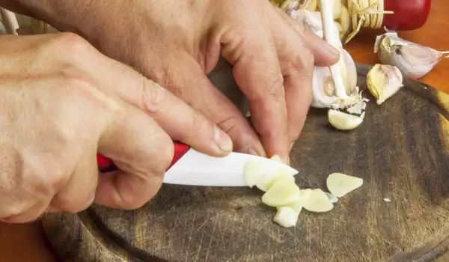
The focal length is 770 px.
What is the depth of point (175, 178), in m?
0.500
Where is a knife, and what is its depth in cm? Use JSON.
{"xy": [204, 168], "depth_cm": 49.2}
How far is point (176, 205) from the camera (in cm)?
50.6
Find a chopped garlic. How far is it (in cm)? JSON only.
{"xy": [281, 192], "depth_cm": 49.7}
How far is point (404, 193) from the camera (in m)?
0.513
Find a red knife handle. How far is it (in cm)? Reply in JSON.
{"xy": [112, 167], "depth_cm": 46.0}
